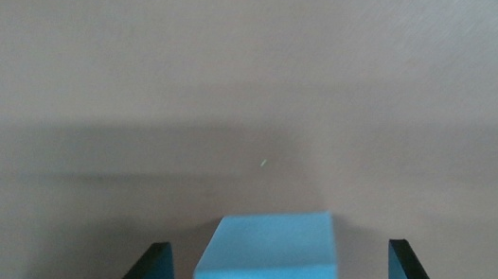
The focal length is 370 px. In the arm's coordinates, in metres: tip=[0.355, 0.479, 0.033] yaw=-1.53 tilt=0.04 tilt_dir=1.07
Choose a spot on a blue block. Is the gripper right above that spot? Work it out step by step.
Blue block: pixel (268, 272)
Going straight down, the gripper lands at: (281, 247)
Error right in the image ≈ -0.002 m
Error up in the image ≈ 0.003 m
Image right, in the arm's axes = (cos(yaw), sin(yaw)) = (cos(-1.53), sin(-1.53)) = (0.041, -0.999)
Image up, in the arm's axes = (-sin(yaw), cos(yaw)) = (0.999, 0.041)
Move = error right × image right + error up × image up = -0.002 × (0.041, -0.999) + 0.003 × (0.999, 0.041) = (0.003, 0.002) m
New position = tip + move = (0.355, 0.479) + (0.003, 0.002) = (0.358, 0.481) m
Length of the move = √(0.003² + 0.002²) = 0.004 m
Lined up (within 0.02 m)? 0.004 < 0.02, so yes
